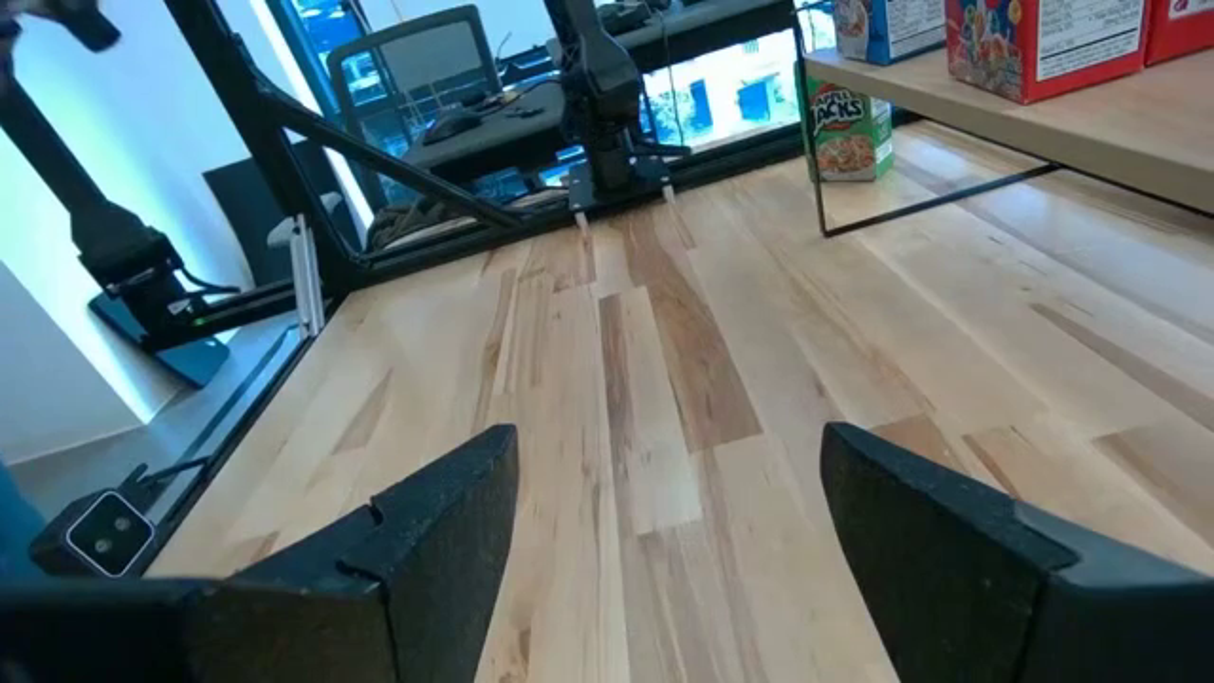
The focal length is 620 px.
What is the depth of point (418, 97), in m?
1.74
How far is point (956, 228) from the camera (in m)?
0.48
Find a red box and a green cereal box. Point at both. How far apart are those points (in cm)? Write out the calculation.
Red box: pixel (1034, 48), depth: about 23.1 cm
Green cereal box: pixel (854, 129), depth: about 57.9 cm
Gap across the image: about 11.1 cm
Depth gap = 57.9 - 23.1 = 34.8 cm
Distance = sqrt(gap across the image^2 + depth gap^2) = sqrt(11.1^2 + 34.8^2) = 36.5 cm
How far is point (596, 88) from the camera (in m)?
0.64
